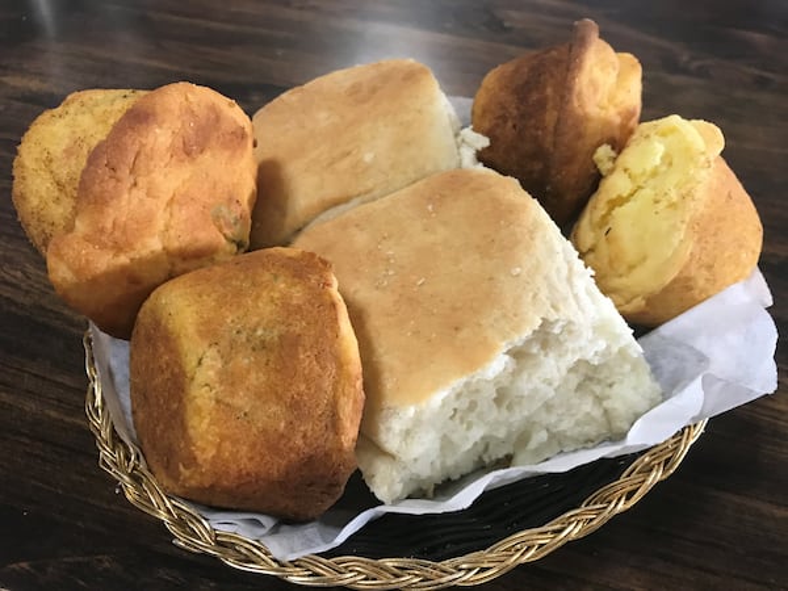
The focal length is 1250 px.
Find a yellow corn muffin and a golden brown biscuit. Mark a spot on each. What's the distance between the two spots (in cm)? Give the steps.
Yellow corn muffin: pixel (669, 222), depth ≈ 37.7 cm
Golden brown biscuit: pixel (248, 385), depth ≈ 33.2 cm
Offset in the image plane ≈ 13.0 cm
Depth offset = 37.7 - 33.2 = 4.5 cm
Total distance = sqrt(offset in the image plane^2 + depth offset^2) = sqrt(13.0^2 + 4.5^2) = 13.8 cm
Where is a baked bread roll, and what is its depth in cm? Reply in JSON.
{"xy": [476, 334], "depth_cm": 34.7}
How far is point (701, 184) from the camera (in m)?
0.377
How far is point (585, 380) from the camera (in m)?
0.374
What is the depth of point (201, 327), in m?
0.341
